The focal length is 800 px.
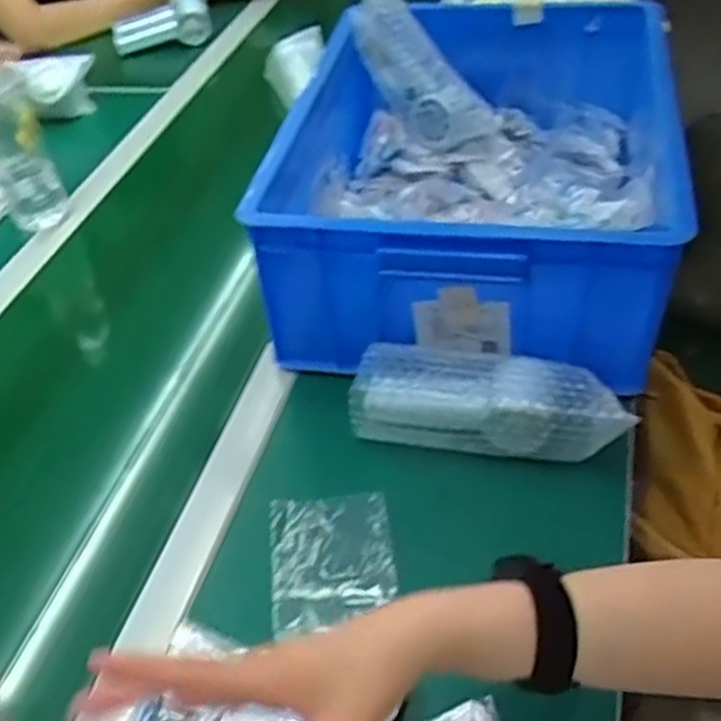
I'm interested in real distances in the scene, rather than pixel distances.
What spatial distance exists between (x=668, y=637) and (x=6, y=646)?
1.048m

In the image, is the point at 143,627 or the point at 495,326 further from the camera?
the point at 143,627

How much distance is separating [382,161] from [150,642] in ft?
2.199

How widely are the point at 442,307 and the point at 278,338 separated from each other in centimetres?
15.3

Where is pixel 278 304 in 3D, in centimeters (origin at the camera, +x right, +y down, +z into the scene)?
(-7.1, -4.7, 70.3)

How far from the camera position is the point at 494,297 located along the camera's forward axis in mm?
649

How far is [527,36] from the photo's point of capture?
922 mm

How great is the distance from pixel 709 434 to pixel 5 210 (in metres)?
1.232

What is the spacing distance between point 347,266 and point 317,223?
4.3cm

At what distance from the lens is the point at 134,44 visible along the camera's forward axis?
1339mm

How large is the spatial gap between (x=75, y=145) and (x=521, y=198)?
71.3 cm

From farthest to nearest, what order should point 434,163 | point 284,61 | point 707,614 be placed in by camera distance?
point 284,61 → point 434,163 → point 707,614

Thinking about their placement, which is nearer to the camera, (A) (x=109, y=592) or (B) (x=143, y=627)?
(A) (x=109, y=592)

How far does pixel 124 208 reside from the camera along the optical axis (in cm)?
154.8

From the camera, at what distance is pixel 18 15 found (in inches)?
57.58

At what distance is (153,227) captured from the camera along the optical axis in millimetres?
1571

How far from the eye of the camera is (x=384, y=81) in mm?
941

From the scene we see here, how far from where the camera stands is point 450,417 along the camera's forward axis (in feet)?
2.073

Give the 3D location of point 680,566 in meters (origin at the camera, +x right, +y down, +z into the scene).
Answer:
(0.165, 0.107, 0.411)

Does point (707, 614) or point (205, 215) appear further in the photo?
point (205, 215)

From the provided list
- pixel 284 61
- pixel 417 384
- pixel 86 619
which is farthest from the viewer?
pixel 284 61

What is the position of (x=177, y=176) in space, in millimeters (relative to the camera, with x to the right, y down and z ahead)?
(-332, -330, 1482)

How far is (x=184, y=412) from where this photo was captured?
0.778 m
